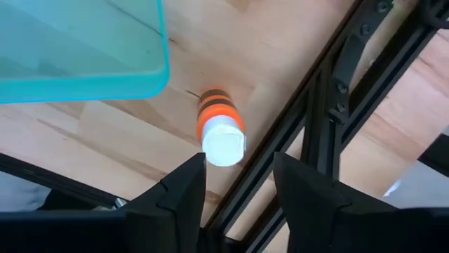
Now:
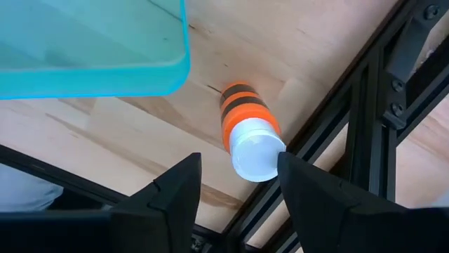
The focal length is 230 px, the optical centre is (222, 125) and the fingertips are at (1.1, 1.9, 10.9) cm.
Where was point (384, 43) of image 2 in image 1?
[333, 53]
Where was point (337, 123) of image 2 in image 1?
[299, 121]
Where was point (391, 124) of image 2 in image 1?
[337, 119]
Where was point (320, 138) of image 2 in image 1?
[286, 135]
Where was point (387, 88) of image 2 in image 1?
[333, 91]
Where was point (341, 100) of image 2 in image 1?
[301, 102]
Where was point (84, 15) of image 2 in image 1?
[75, 30]
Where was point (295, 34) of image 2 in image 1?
[261, 47]
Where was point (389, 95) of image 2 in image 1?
[335, 96]
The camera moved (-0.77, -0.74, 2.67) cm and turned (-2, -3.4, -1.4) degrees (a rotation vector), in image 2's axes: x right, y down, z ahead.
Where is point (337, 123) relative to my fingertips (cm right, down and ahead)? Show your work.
Same point in image 1: (299, 121)
Lens distortion: small
Corrected for the turn = (299, 121) rotated by (2, 3.4, 1.4) degrees = (315, 115)
Parallax in x = 315 - 337 = -22 px
Pixels from centre = 315 - 222 = 93 px
Depth = (focal length · move right - pixels from centre · move ahead) / parallax = (230 · (-0.77) - 93 · 2.67) / (-22) = (-177.1 - 248.31) / (-22) = -425.41 / (-22) = 19.3 cm
Right of the camera = (x - centre x) · depth / focal length = (337 - 222) · 19.3 / 230 = 9.7 cm
Down from the camera = (y - centre y) · depth / focal length = (123 - 125) · 19.3 / 230 = -0.2 cm
Offset = (right, down, depth) - fingertips = (9.7, -0.2, 19.3) - (1.1, 1.9, 10.9) = (8.6, -2.1, 8.4) cm
Would the fingertips close on that exact spot? no
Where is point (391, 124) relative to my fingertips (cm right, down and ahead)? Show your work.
Same point in image 1: (337, 119)
Lens distortion: small
Corrected for the turn = (337, 119) rotated by (2, 3.4, 1.4) degrees = (355, 114)
Parallax in x = 355 - 391 = -36 px
Pixels from centre = 355 - 222 = 133 px
Depth = (focal length · move right - pixels from centre · move ahead) / parallax = (230 · (-0.77) - 133 · 2.67) / (-36) = (-177.1 - 355.11) / (-36) = -532.21 / (-36) = 14.8 cm
Right of the camera = (x - centre x) · depth / focal length = (391 - 222) · 14.8 / 230 = 10.9 cm
Down from the camera = (y - centre y) · depth / focal length = (124 - 125) · 14.8 / 230 = -0.1 cm
Offset = (right, down, depth) - fingertips = (10.9, -0.1, 14.8) - (1.1, 1.9, 10.9) = (9.8, -2.0, 3.9) cm
Would the fingertips close on that exact spot? no
